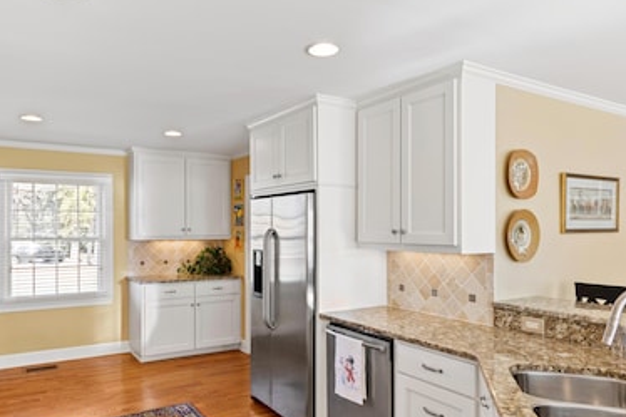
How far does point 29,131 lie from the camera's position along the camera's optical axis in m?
4.40

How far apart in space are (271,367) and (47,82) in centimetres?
255

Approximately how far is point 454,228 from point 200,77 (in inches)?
67.0

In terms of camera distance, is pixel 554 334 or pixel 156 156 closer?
pixel 554 334

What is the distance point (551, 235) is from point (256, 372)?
244 cm

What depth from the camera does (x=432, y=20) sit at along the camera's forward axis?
7.01 ft

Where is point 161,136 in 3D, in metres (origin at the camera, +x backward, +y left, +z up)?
(-4.72, 1.51, 0.71)

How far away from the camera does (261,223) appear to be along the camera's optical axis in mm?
3854

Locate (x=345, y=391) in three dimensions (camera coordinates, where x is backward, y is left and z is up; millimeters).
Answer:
(-3009, -198, -1148)

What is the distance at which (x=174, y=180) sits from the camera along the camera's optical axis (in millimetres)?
5581

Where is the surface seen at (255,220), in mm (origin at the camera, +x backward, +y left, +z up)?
(-3962, 485, -101)

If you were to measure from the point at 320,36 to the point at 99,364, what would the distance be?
4360 millimetres

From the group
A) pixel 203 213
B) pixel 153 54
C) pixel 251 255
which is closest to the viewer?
pixel 153 54

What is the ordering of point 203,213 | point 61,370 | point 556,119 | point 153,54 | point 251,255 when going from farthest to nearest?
point 203,213 > point 61,370 > point 251,255 > point 556,119 > point 153,54

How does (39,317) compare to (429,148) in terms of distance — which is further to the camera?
(39,317)

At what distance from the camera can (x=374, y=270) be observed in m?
3.58

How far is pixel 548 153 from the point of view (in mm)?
3200

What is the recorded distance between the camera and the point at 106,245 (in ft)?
17.9

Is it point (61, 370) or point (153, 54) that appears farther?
point (61, 370)

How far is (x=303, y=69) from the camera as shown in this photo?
9.01ft

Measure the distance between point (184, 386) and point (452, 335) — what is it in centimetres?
277

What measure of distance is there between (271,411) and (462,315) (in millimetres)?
1784

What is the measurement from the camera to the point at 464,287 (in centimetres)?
306
